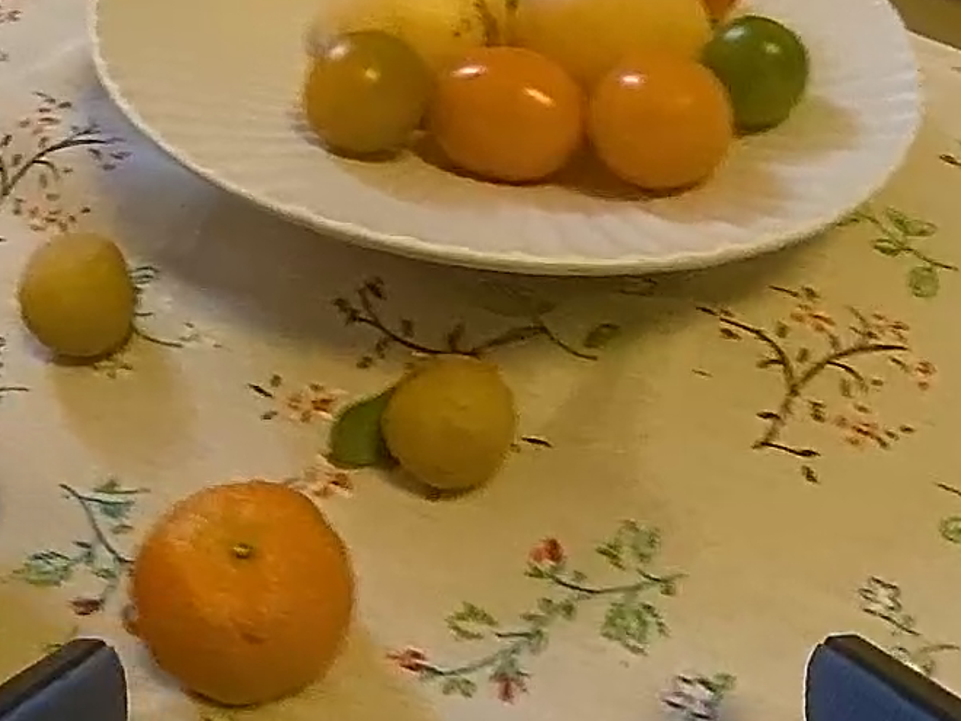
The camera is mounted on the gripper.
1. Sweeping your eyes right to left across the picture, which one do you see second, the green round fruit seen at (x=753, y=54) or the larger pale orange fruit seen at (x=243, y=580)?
The larger pale orange fruit
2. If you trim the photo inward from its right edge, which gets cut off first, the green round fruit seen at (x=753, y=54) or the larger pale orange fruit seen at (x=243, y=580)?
The green round fruit
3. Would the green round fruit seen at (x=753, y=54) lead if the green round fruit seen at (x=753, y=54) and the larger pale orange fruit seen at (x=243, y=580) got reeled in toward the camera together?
No
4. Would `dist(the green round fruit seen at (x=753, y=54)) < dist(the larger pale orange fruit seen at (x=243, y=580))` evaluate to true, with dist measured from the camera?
No
